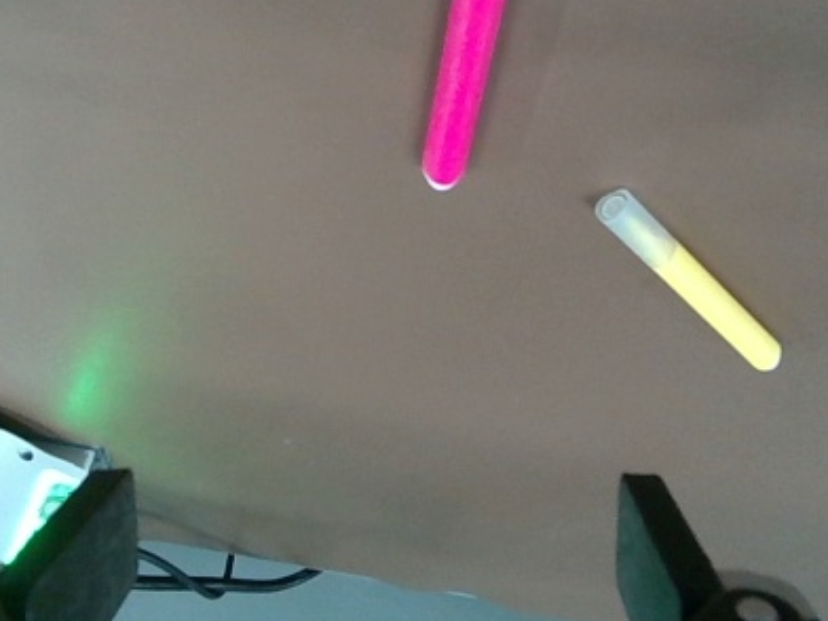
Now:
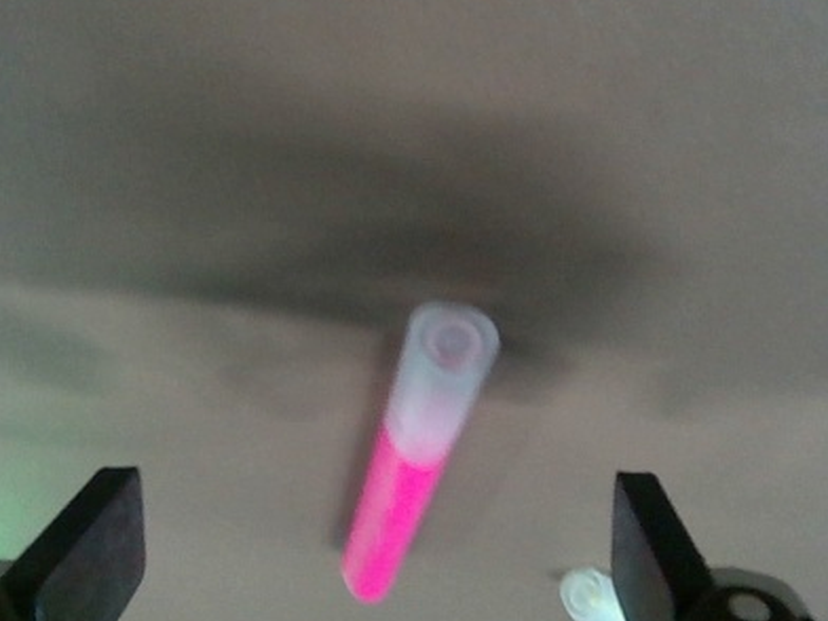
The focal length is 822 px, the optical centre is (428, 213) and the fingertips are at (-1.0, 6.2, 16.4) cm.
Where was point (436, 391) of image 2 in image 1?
out of view
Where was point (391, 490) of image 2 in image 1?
[468, 10]
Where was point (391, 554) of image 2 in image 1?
[466, 103]
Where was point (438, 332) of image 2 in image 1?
out of view
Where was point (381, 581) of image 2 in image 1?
[458, 150]
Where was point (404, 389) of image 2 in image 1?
out of view
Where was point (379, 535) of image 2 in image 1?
[455, 74]
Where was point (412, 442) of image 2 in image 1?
out of view
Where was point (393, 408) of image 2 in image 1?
out of view
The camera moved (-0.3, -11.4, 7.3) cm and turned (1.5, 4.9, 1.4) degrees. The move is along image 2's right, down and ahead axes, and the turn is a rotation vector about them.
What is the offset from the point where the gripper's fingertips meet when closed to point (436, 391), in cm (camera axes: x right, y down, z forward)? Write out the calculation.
Same point in image 1: out of view, so can't triangulate
Depth ≈ 15.2 cm
Right of the camera = (x - centre x) × depth / focal length = (436 - 428) × 15.2 / 822 = 0.1 cm
Down from the camera = (y - centre y) × depth / focal length = (391 - 213) × 15.2 / 822 = 3.3 cm
Offset = (right, down, depth) - fingertips = (0.1, 3.3, 15.2) - (-1.0, 6.2, 16.4) = (1.1, -2.9, -1.2) cm
If I closed now, would that point be between the fingertips? no
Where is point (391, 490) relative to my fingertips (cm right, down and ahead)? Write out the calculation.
Same point in image 1: (468, 10)
Lens distortion: small
Corrected for the turn = (468, 10) rotated by (-1.5, -4.9, -1.4) degrees = (393, 33)
Disparity in y = 33 - 490 = -457 px
Pixels from centre = 33 - 213 = -180 px
Depth = (focal length × move down - pixels from centre × move ahead) / disparity = (822 × (-11.4) - (-180) × 7.3) / (-457) = (-9370.8 - (-1314)) / (-457) = -8056.8 / (-457) = 17.6 cm
Right of the camera = (x - centre x) × depth / focal length = (391 - 428) × 17.6 / 822 = -0.8 cm
Down from the camera = (y - centre y) × depth / focal length = (490 - 213) × 17.6 / 822 = 5.9 cm
Offset = (right, down, depth) - fingertips = (-0.8, 5.9, 17.6) - (-1.0, 6.2, 16.4) = (0.2, -0.3, 1.2) cm
If I closed now, would that point be between the fingertips? maybe
